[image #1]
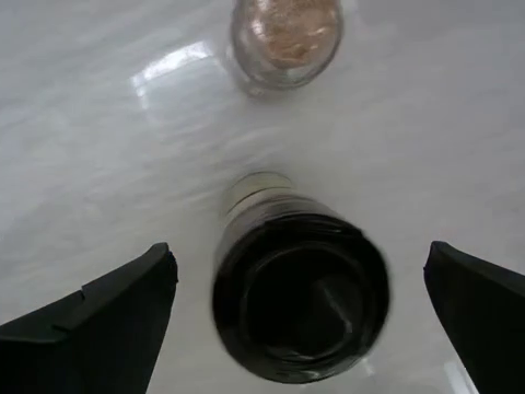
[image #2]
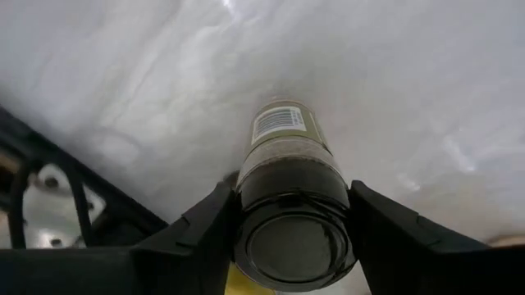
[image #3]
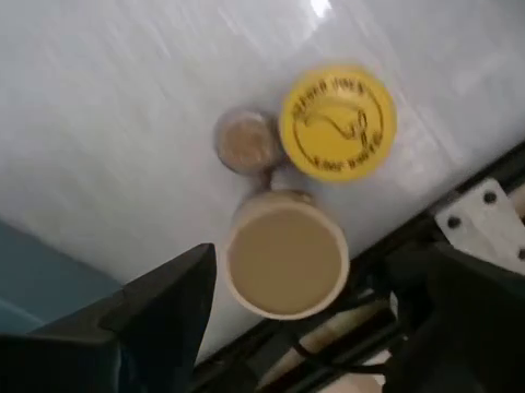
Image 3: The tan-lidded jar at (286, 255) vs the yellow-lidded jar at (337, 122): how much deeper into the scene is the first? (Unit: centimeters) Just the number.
2.2
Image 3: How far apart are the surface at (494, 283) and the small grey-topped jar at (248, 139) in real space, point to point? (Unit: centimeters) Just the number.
14.9
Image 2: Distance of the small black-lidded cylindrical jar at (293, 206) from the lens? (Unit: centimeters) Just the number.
8.3
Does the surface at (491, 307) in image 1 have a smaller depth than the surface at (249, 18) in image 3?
yes
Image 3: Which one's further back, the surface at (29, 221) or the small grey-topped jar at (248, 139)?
surface at (29, 221)
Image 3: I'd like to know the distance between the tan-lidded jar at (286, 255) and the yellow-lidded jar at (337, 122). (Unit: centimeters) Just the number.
6.5
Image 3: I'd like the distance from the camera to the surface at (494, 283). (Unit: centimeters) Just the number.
7.4
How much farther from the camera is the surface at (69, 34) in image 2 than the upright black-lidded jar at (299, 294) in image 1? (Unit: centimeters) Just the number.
9.0
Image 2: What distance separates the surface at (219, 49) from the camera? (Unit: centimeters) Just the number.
17.7
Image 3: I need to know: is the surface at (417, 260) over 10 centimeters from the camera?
yes
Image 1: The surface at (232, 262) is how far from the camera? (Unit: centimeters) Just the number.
8.7
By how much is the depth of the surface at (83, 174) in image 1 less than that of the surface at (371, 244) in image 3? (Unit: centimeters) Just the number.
9.9
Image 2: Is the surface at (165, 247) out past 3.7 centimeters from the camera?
yes
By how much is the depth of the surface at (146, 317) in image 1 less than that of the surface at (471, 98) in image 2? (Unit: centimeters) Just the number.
10.0
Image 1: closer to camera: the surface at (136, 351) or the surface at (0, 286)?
surface at (136, 351)
